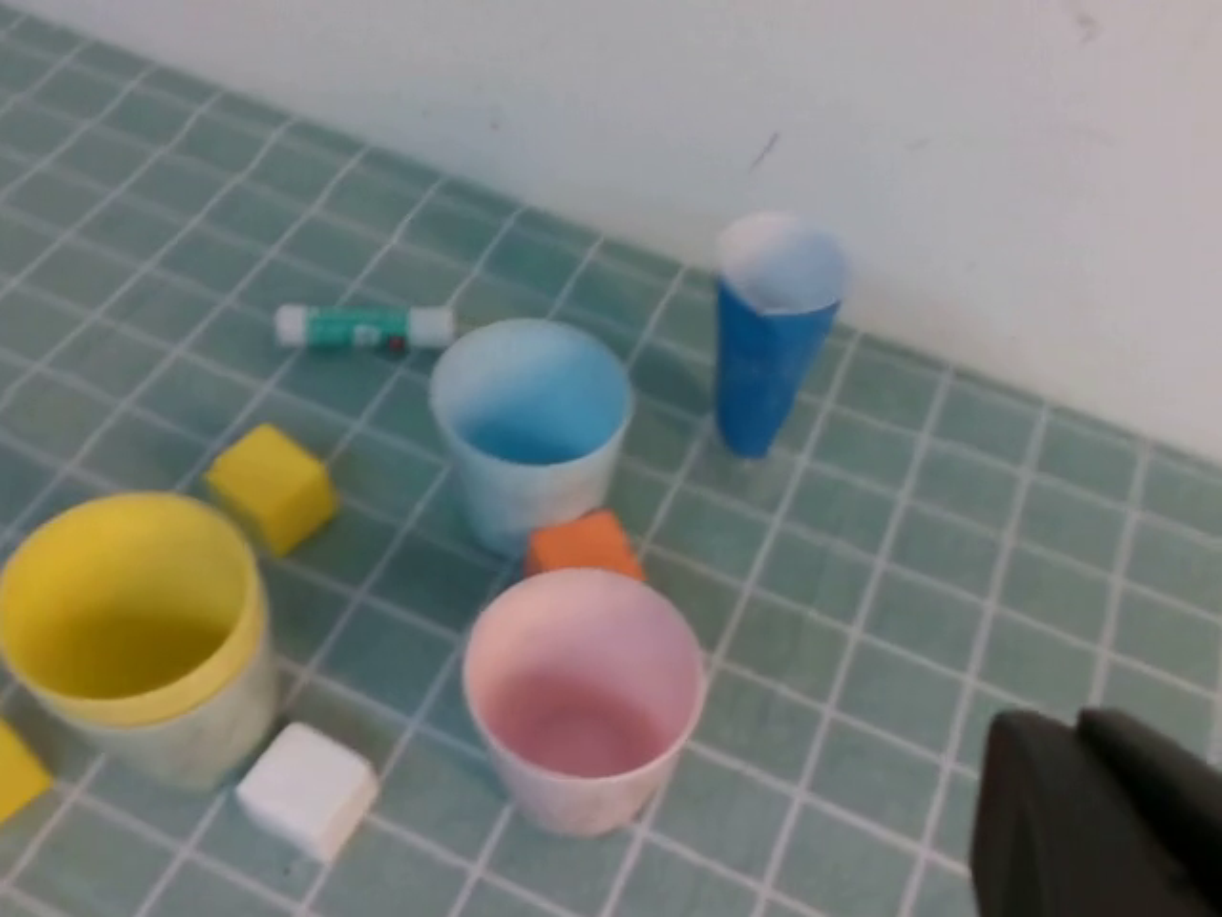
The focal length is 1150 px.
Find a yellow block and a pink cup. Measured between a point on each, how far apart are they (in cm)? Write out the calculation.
Yellow block: at (270, 482), depth ≈ 45.2 cm
Pink cup: at (583, 667), depth ≈ 42.1 cm
Gap in the image plane ≈ 14.0 cm
Depth gap = 45.2 - 42.1 = 3.1 cm
Total distance = √(gap in the image plane² + depth gap²) = √(14.0² + 3.1²) = 14.3 cm
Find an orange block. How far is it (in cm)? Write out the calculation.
Pixel: (592, 539)
Edges: (530, 540), (629, 545)
Size in the image = √((629 - 530)² + (545 - 540)²) = 99 px
True size ≈ 3.8 cm
Distance from the camera = focal length × true size / size in the image = 1150 × 3.8 / 99 = 44.1 cm
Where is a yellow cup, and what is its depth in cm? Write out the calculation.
Pixel: (134, 606)
Edges: (133, 493), (133, 725)
Size in the image = 725 - 493 = 232 px
True size ≈ 7.2 cm
Distance from the camera = focal length × true size / size in the image = 1150 × 7.2 / 232 = 35.7 cm
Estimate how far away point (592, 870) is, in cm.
41.4
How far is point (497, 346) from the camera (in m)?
0.462
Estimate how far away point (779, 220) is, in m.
0.472
